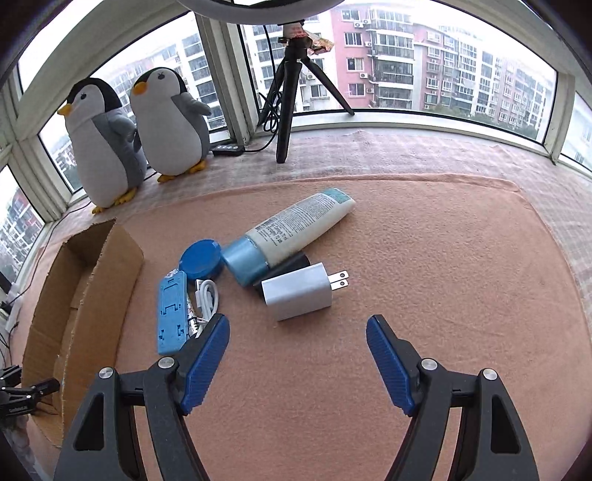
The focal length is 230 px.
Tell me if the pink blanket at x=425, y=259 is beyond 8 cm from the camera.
yes
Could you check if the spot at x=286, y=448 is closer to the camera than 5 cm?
no
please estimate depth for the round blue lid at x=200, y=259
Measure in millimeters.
212 mm from the camera.
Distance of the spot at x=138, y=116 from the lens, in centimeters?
Looks like 26.2 cm.
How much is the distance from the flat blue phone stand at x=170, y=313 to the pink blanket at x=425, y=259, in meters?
approx 0.238 m
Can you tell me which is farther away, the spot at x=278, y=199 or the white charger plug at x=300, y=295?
The farther one is the spot at x=278, y=199.
